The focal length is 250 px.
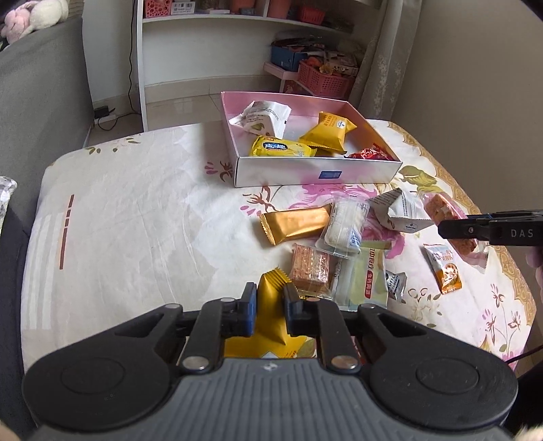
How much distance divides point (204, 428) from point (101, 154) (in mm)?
390

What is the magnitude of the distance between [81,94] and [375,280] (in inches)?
41.34

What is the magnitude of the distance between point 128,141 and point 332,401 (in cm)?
40.9

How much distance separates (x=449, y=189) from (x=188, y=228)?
493mm

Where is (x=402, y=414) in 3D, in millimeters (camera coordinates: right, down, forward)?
(28, 39, 37)

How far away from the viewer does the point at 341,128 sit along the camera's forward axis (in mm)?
371

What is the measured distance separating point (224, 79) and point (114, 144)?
39.64 inches

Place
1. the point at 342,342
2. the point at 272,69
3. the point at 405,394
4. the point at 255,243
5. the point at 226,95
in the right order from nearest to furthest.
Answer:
the point at 405,394, the point at 342,342, the point at 255,243, the point at 226,95, the point at 272,69

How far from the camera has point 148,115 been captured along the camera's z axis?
0.957 meters

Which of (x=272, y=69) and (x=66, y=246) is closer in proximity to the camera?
(x=66, y=246)

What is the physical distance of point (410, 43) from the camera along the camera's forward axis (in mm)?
700

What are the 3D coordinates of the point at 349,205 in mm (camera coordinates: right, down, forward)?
(93, -29, 285)

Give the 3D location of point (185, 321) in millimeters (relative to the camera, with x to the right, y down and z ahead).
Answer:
(-31, 34, 87)

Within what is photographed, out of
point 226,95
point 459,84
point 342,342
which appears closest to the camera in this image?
point 342,342

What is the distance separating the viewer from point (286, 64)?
1.015 meters

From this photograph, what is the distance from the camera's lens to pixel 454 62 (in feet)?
2.034

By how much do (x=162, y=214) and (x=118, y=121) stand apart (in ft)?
3.079

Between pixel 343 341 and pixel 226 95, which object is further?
pixel 226 95

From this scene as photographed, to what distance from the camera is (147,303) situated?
0.204 metres

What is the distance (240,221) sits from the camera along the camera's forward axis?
0.917ft

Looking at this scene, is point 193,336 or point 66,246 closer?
point 193,336

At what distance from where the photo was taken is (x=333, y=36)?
0.943 m

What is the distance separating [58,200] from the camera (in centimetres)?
24.5
